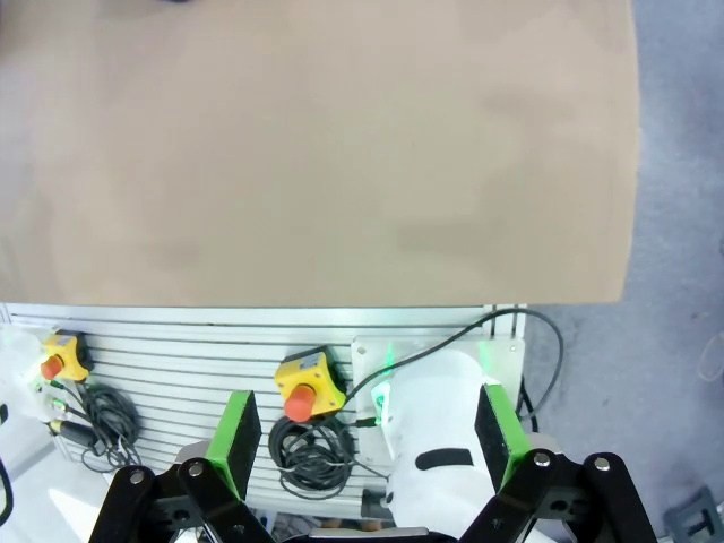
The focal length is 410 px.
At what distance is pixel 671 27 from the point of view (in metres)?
0.893

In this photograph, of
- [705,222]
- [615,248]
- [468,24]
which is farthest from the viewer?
[705,222]

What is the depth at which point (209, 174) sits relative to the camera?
0.368 meters

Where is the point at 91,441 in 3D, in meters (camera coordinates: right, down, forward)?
(-0.580, 0.349, 0.702)

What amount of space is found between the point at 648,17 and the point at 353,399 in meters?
1.441

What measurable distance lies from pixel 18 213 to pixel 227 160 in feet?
1.114

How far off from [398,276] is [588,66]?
26.6 cm

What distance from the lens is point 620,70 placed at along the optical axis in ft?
0.936

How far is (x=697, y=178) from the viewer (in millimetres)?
1066

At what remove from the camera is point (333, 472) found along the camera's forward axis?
64.2cm

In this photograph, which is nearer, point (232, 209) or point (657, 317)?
point (232, 209)

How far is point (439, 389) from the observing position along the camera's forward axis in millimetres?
492

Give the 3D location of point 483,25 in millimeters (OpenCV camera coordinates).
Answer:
(104, -214, 291)

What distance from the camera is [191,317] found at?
0.597 m

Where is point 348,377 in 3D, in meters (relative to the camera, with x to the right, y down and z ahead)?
(-0.017, 0.142, 0.588)

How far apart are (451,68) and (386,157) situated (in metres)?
0.097

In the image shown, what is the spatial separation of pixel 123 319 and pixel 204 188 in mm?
381

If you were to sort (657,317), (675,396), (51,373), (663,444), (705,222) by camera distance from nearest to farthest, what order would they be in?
(51,373) → (705,222) → (657,317) → (675,396) → (663,444)

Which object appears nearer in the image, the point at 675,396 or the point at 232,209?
the point at 232,209

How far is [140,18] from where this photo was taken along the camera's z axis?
0.311m

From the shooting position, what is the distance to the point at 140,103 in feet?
1.133

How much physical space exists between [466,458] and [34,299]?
59.7 cm
